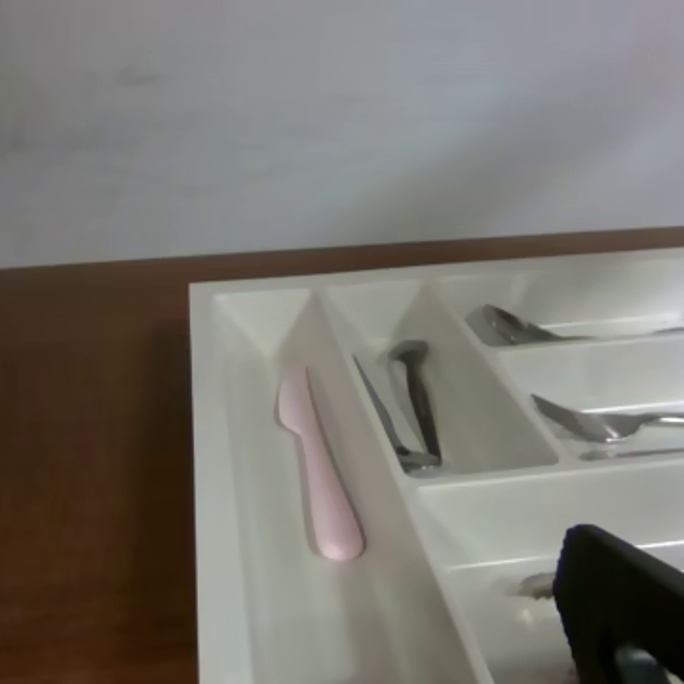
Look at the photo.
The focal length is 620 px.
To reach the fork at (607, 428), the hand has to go right.
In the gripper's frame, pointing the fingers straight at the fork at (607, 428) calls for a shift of 0.205 m right and 0.138 m down.
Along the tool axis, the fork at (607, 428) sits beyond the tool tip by 0.241 m.
